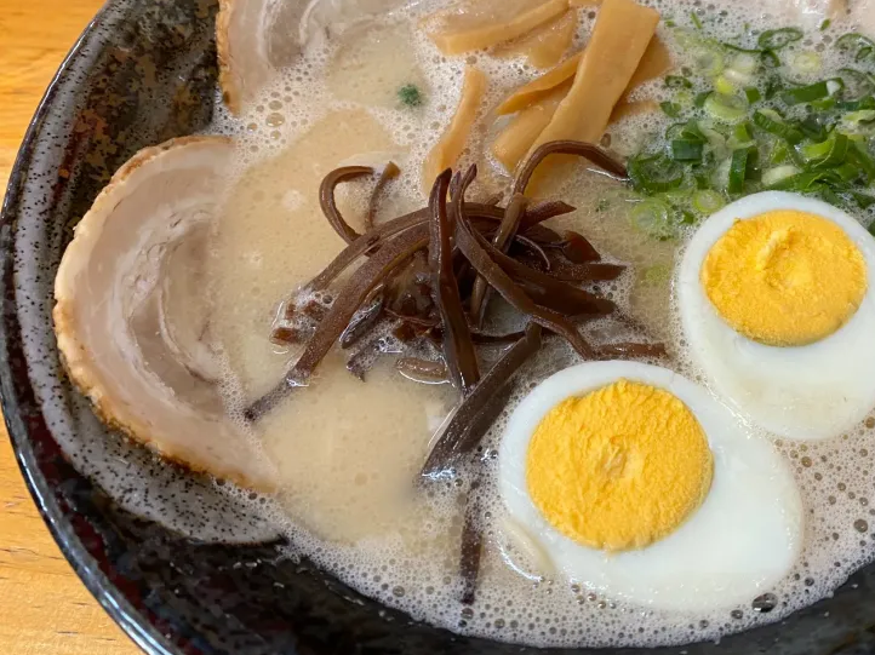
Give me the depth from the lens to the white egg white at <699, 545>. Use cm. 17.5 centimetres
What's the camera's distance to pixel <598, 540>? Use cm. 17.4 centimetres
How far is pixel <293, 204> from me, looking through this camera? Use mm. 222 millimetres
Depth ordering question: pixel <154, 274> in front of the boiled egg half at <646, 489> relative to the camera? no
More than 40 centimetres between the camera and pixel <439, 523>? no
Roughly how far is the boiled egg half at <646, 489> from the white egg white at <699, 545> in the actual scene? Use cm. 1.4 centimetres
